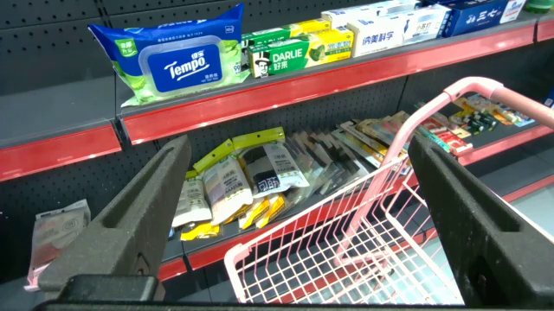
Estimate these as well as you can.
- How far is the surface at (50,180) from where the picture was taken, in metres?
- The depth is 0.72 m.
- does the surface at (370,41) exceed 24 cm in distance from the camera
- yes
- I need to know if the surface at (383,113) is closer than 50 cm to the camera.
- no
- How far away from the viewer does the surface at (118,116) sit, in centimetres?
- 40 cm from the camera.
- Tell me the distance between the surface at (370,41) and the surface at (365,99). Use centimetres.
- Approximately 47 cm.
